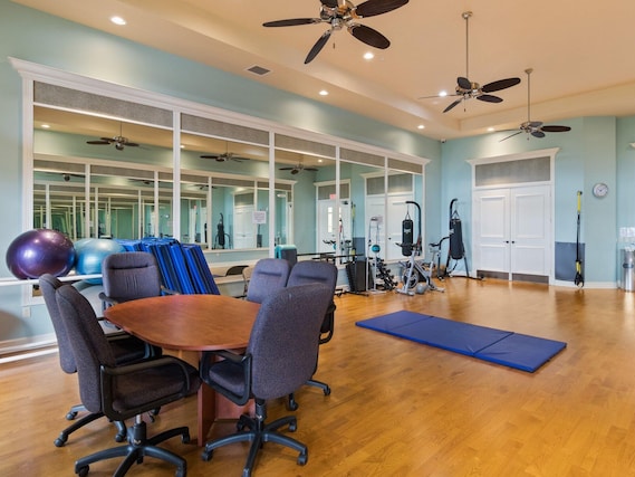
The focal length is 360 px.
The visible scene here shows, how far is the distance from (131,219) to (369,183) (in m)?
5.34

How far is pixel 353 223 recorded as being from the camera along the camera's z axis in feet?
28.7

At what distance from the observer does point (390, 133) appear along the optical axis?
8.27 meters

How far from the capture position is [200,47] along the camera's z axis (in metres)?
4.73

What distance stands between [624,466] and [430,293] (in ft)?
17.2

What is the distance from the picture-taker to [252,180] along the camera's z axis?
6.13m

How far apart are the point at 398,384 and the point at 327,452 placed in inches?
44.5

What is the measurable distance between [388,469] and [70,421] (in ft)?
7.04

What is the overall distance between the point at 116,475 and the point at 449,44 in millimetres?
6094

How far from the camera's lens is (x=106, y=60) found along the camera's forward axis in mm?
4419

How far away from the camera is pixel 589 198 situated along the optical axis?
7.55 metres

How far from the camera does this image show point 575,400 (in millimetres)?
2720

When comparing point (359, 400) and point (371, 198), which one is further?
point (371, 198)

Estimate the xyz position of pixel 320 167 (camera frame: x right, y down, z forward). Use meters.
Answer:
(0.08, -1.42, 7.21)

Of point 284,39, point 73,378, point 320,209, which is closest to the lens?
point 73,378

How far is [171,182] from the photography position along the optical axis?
5.12 metres

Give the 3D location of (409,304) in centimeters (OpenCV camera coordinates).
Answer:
(158, 113, 615)

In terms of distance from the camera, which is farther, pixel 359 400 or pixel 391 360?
pixel 391 360

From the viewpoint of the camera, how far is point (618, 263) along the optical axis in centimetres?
751

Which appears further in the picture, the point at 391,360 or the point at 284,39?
the point at 284,39

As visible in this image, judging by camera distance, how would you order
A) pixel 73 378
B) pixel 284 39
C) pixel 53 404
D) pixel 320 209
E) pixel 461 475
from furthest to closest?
pixel 320 209, pixel 284 39, pixel 73 378, pixel 53 404, pixel 461 475

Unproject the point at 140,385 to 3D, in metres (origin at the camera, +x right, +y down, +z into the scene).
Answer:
(-0.90, 0.75, 1.88)

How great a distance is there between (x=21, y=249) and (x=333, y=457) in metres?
3.33
